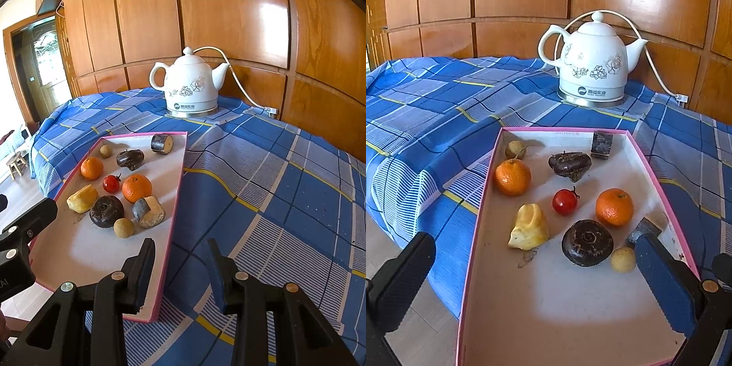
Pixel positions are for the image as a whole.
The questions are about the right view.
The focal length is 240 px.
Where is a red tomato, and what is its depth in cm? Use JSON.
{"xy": [565, 201], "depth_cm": 23.5}
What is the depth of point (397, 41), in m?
1.05
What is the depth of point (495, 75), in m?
0.65
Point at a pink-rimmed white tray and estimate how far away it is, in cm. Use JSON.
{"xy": [478, 227], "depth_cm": 20.2}
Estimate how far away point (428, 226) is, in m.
0.24
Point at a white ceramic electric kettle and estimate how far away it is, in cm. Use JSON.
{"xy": [593, 63], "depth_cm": 42.1}
